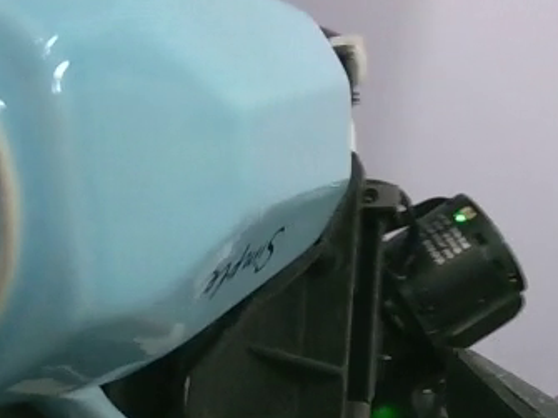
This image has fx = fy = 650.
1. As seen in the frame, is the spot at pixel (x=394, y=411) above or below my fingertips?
below
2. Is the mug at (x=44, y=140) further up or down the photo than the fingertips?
up
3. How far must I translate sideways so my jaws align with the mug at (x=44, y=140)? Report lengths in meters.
left: 0.020 meters
